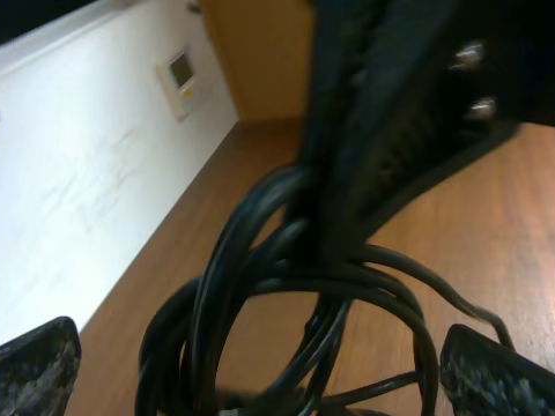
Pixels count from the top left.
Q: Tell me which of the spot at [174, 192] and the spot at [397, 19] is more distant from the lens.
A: spot at [174, 192]
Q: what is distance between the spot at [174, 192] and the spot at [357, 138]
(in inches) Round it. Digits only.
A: 30
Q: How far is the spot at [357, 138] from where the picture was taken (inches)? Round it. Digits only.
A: 4
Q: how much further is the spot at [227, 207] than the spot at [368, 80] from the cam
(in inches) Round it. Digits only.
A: 26
